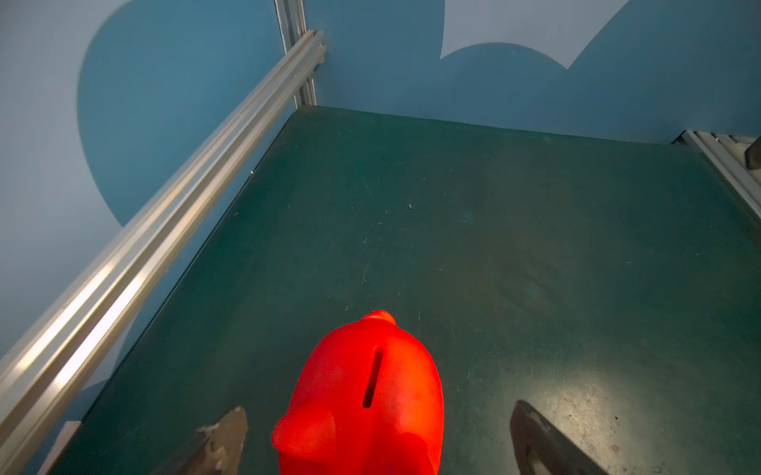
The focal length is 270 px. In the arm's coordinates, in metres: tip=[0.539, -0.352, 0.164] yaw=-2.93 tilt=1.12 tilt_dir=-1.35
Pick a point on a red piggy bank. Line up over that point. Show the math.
Red piggy bank: pixel (371, 390)
Going straight down, the gripper lands at: (378, 414)
Gap right in the image ≈ -0.004 m
Gap up in the image ≈ 0.011 m
Image right, in the arm's axes = (cos(yaw), sin(yaw)) = (cos(-2.93), sin(-2.93)) = (-0.978, -0.210)
Image up, in the arm's axes = (-sin(yaw), cos(yaw)) = (0.210, -0.978)
Move = gap right · image right + gap up · image up = -0.004 · (-0.978, -0.210) + 0.011 · (0.210, -0.978) = (0.006, -0.010) m
Target = tip + move = (0.539, -0.352) + (0.006, -0.010) = (0.545, -0.362) m
Distance to move = √(0.006² + (-0.010)²) = 0.012 m
Lined up already (within 0.02 m)? 0.012 < 0.02, so yes
